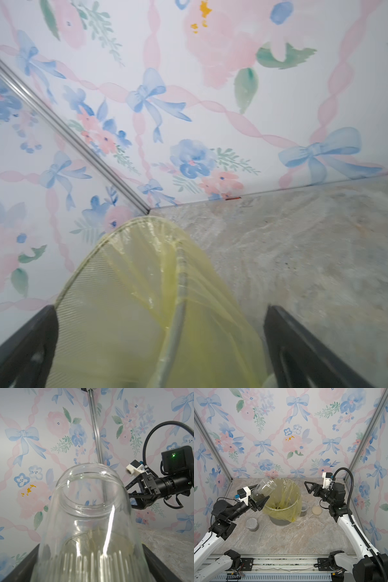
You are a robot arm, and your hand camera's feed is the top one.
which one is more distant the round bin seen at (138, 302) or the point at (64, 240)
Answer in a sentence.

Of the round bin seen at (138, 302) and the point at (64, 240), the one with the larger depth is the point at (64, 240).

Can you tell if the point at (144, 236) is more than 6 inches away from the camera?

Yes

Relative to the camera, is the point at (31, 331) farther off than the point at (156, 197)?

No

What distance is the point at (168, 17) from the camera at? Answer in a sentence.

Seen from the camera, the point at (168, 17) lies at a depth of 16.0 inches.

